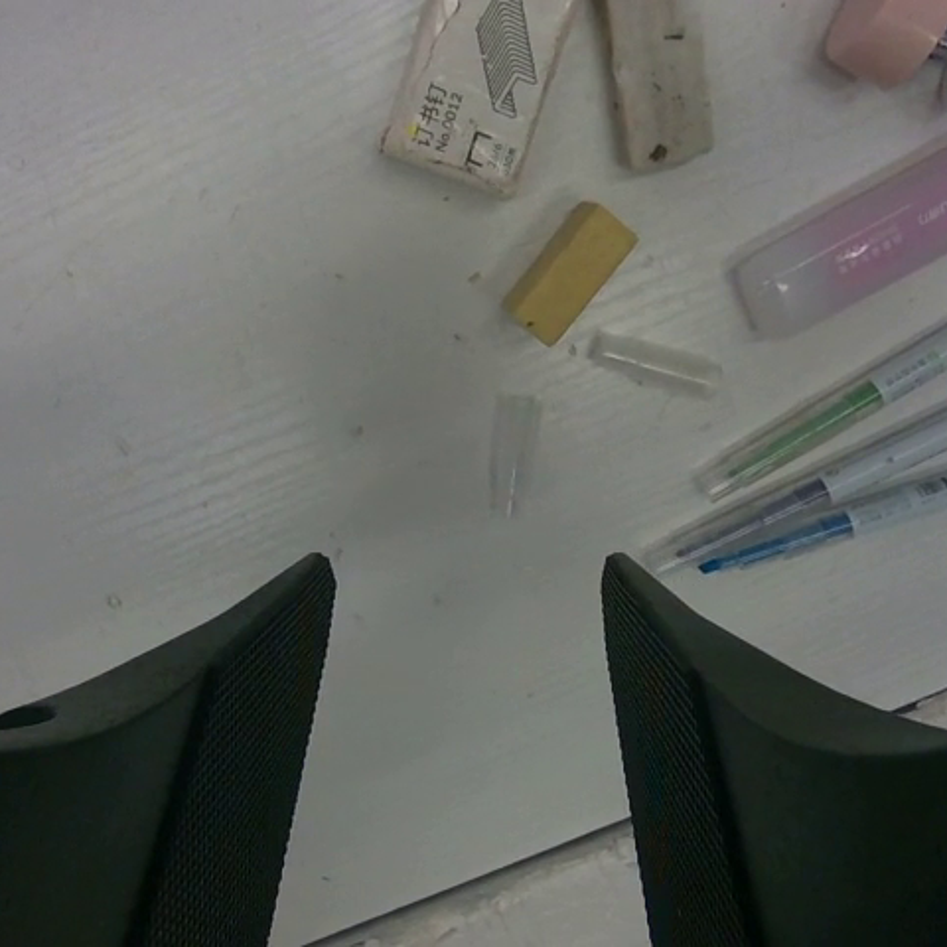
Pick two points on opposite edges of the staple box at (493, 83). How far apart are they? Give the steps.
Real span ≈ 2.9 cm
Opposite edges: (412, 56), (543, 100)
Span in pixels = √((543 - 412)² + (100 - 56)²) = 138 px
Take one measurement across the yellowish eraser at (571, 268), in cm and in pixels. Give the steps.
Real span ≈ 3.2 cm
Opposite edges: (523, 328), (613, 216)
Span in pixels = √((613 - 523)² + (328 - 216)²) = 144 px
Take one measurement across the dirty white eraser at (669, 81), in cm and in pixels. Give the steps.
Real span ≈ 2.0 cm
Opposite edges: (614, 88), (704, 77)
Span in pixels = √((704 - 614)² + (88 - 77)²) = 91 px
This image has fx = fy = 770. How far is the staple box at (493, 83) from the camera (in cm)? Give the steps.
Distance from the camera = focal length × real span / span in pixels = 770 × 2.9 / 138 = 16.2 cm
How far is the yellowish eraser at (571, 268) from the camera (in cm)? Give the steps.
Distance from the camera = focal length × real span / span in pixels = 770 × 3.2 / 144 = 17.1 cm
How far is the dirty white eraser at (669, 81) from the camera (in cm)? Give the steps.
Distance from the camera = focal length × real span / span in pixels = 770 × 2.0 / 91 = 16.9 cm
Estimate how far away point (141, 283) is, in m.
0.186
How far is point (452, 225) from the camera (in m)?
0.188
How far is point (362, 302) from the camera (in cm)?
19.3
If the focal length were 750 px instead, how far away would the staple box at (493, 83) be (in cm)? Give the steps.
Distance from the camera = focal length × real span / span in pixels = 750 × 2.9 / 138 = 15.8 cm
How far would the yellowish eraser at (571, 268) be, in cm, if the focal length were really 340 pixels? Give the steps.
Distance from the camera = focal length × real span / span in pixels = 340 × 3.2 / 144 = 7.6 cm
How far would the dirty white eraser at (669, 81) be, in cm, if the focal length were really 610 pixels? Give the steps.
Distance from the camera = focal length × real span / span in pixels = 610 × 2.0 / 91 = 13.4 cm
